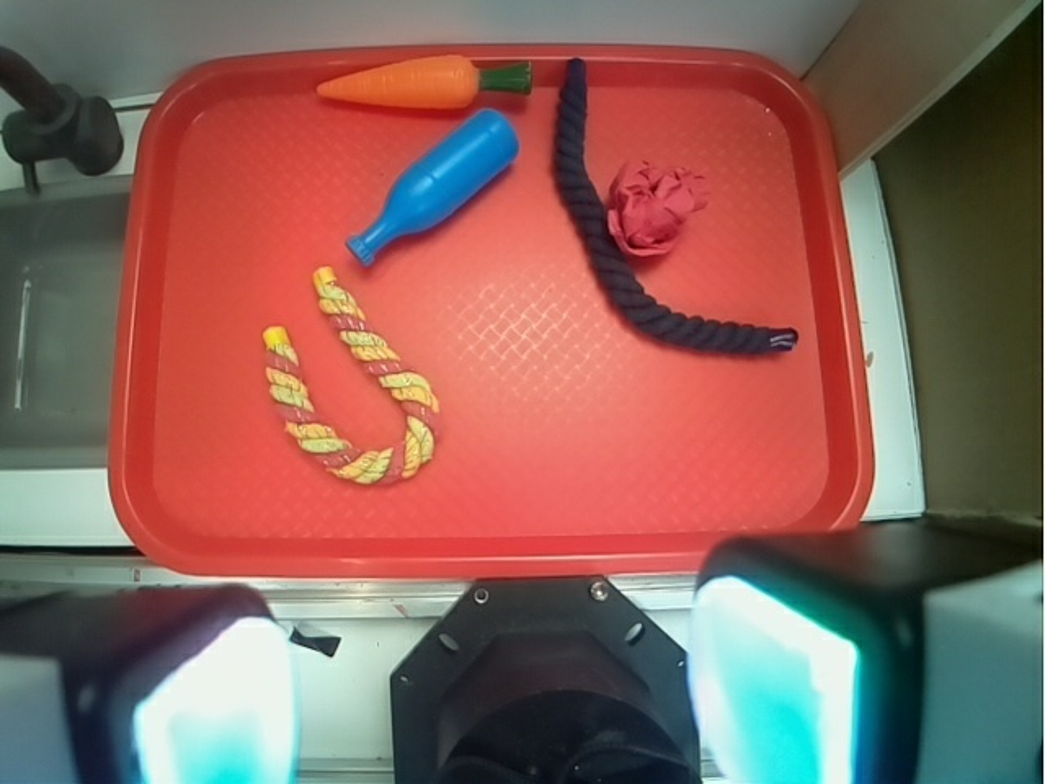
> Would you mind estimating how wide the red paper near (653, 206) is? In millimeters, please.
48 mm
> Any idea how far the red tray near (180, 489) is from the blue bottle near (436, 182)? In millimeters, please.
217 mm
> What is the depth value of the red paper near (653, 206)? In millimeters, please.
269 mm
> What's the depth to the blue bottle near (436, 182)? In millimeters, please.
286 mm
